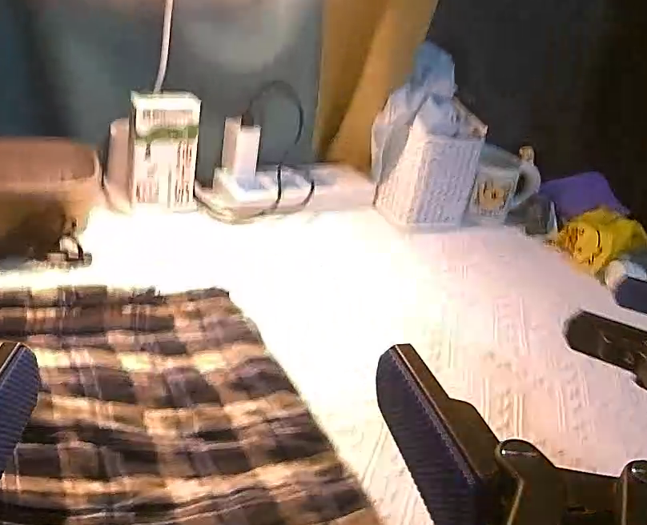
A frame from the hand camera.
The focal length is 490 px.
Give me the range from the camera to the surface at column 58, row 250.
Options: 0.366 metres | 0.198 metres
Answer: 0.366 metres
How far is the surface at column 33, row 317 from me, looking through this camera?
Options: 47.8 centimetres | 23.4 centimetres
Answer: 23.4 centimetres
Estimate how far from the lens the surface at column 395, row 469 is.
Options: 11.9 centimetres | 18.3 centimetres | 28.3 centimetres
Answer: 28.3 centimetres
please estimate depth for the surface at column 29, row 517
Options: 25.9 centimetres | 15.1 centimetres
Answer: 15.1 centimetres
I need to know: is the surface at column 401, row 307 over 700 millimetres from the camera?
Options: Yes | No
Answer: No
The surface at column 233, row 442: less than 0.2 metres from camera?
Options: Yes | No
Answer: No
